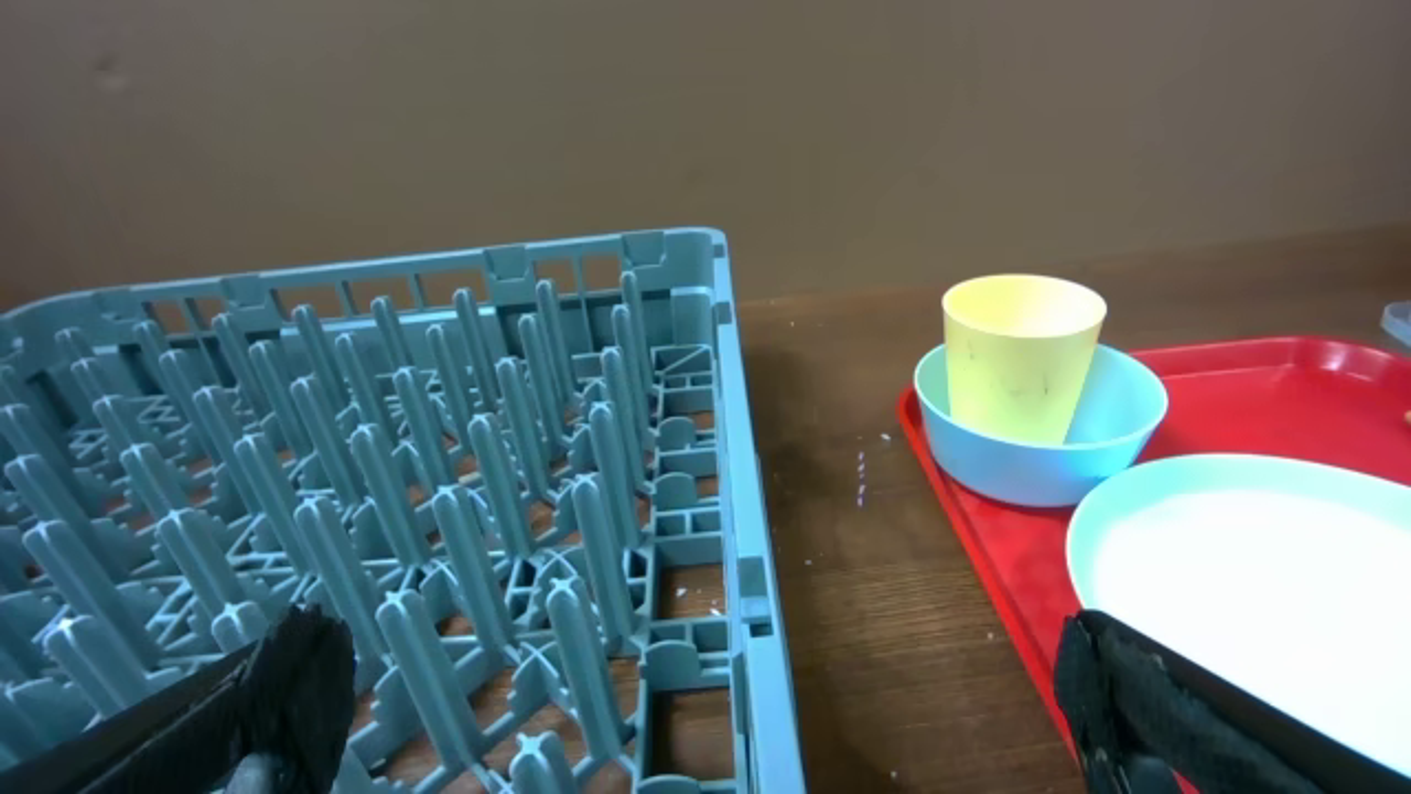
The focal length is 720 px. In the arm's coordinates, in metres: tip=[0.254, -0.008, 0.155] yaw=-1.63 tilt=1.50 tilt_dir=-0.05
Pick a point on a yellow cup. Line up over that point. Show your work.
Yellow cup: pixel (1030, 351)
Spot straight below the gripper: below the image
Offset right in the image ≈ 0.144 m
Offset up in the image ≈ 0.234 m
Image right, in the arm's axes = (cos(yaw), sin(yaw)) = (cos(-1.63), sin(-1.63)) = (-0.059, -0.998)
Image up, in the arm's axes = (-sin(yaw), cos(yaw)) = (0.998, -0.059)
Move = offset right × image right + offset up × image up = 0.144 × (-0.059, -0.998) + 0.234 × (0.998, -0.059) = (0.225, -0.158) m
Goal = tip + move = (0.254, -0.008) + (0.225, -0.158) = (0.479, -0.166) m
Length of the move = √(0.225² + (-0.158)²) = 0.275 m
Lined up before the move (within 0.02 m)? 0.275 ≥ 0.02, so no
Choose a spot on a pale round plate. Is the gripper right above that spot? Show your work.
Pale round plate: pixel (1242, 550)
Spot straight below the gripper: below the image
Offset right in the image ≈ 0.224 m
Offset up in the image ≈ 0.174 m
Image right, in the arm's axes = (cos(yaw), sin(yaw)) = (cos(-1.63), sin(-1.63)) = (-0.059, -0.998)
Image up, in the arm's axes = (-sin(yaw), cos(yaw)) = (0.998, -0.059)
Move = offset right × image right + offset up × image up = 0.224 × (-0.059, -0.998) + 0.174 × (0.998, -0.059) = (0.160, -0.234) m
Goal = tip + move = (0.254, -0.008) + (0.160, -0.234) = (0.414, -0.242) m
Length of the move = √(0.160² + (-0.234)²) = 0.283 m
Lined up (within 0.02 m)? 0.283 ≥ 0.02, so no
